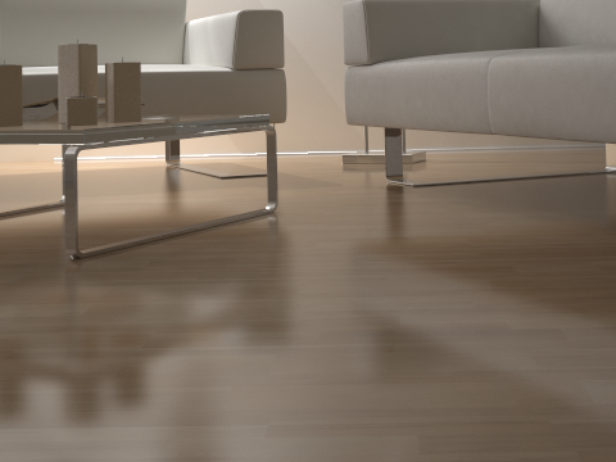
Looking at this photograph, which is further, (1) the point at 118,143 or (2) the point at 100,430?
(1) the point at 118,143

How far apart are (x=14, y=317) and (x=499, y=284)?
75cm

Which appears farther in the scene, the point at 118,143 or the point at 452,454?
the point at 118,143

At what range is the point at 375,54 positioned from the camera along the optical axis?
3365mm

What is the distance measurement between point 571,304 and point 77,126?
3.88 feet

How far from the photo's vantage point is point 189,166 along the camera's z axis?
176 inches

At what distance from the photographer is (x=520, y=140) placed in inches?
196

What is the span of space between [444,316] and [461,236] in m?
0.78

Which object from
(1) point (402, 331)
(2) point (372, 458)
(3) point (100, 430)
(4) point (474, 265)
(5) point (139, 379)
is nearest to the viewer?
(2) point (372, 458)

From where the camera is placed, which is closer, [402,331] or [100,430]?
[100,430]

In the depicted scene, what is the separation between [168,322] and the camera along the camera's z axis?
1651 millimetres

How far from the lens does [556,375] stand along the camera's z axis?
4.31 ft

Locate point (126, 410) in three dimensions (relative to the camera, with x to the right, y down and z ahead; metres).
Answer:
(-0.19, 0.18, 1.24)

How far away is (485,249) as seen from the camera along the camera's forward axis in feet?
7.26

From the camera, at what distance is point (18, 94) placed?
2.50 m

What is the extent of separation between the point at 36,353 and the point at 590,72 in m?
1.35

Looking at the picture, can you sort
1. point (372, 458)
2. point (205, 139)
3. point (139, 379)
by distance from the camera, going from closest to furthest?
1. point (372, 458)
2. point (139, 379)
3. point (205, 139)

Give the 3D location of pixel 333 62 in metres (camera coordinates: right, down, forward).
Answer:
(0.11, -0.74, 4.97)

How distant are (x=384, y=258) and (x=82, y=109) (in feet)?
2.49

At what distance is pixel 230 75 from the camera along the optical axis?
12.4 feet

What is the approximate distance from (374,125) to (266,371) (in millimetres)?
2066

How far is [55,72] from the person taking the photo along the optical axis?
3567 mm

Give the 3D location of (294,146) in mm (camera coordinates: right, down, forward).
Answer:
(-60, -372, 5029)
